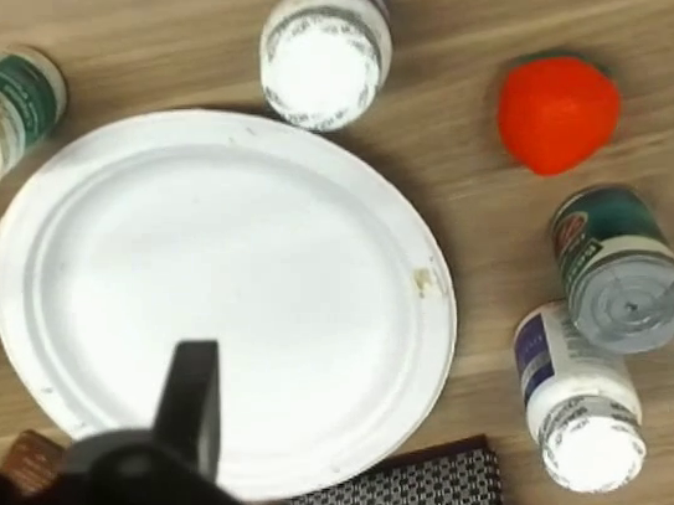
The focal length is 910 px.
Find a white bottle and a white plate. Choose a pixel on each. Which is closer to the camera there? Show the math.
White bottle: at (580, 396), depth ≈ 36.5 cm
White plate: at (199, 228), depth ≈ 42.6 cm
Comparison: 36.5 < 42.6
Closer: white bottle
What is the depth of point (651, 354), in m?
0.434
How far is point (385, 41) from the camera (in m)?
0.313
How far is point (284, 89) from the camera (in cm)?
30.2
